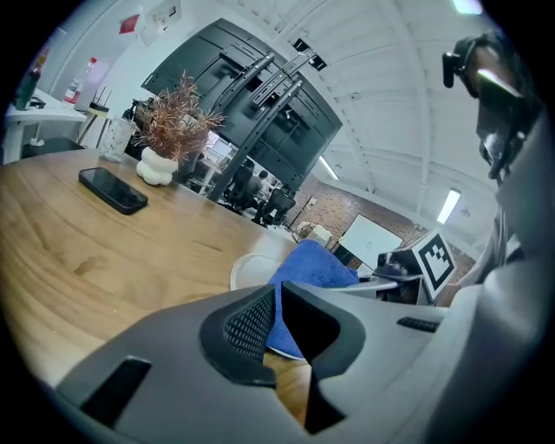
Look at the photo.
Prompt: The point at <218, 211> is how far from the camera?
(A) 44.1 cm
(B) 96.9 cm
(C) 212.7 cm
Response: A

Prompt: Please determine how far apart the point at <223, 154> and the point at <382, 197> are.
(A) 419.8 cm
(B) 297.4 cm
Response: A

Prompt: Give me the direct distance from the point at <218, 211> to the point at <391, 218>.
(A) 198.7 cm
(B) 98.5 cm
(C) 400.8 cm
Response: C

Prompt: Let me know the depth of the point at <391, 218>.
(A) 284.7 cm
(B) 515.7 cm
(C) 934.3 cm
Response: A

Prompt: camera to the point at <382, 197> distance pls
(A) 625.0 cm
(B) 318.0 cm
Response: B

